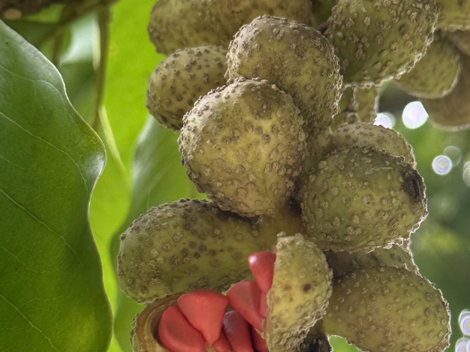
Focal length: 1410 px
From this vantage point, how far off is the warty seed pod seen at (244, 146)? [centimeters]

21.8

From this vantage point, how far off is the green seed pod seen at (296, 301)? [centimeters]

21.1

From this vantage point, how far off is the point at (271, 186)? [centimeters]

22.4

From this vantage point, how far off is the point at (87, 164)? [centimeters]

25.8

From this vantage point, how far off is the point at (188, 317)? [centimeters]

22.2

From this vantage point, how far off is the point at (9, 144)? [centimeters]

25.8

